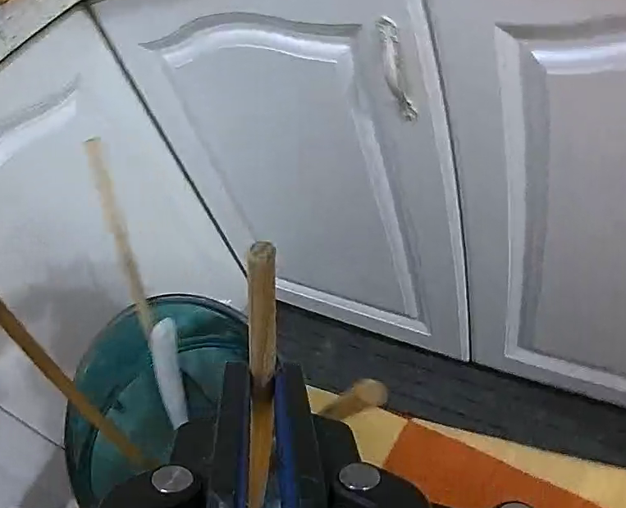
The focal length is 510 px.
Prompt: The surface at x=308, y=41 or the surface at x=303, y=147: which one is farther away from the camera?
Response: I'd go with the surface at x=303, y=147.

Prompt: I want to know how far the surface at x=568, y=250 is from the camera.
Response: The depth is 20.0 inches.

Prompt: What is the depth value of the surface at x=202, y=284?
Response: That's 35.5 inches.

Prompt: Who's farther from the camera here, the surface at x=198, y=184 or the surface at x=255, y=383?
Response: The surface at x=198, y=184, by depth.

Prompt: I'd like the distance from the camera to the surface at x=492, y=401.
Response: Roughly 30.7 inches.

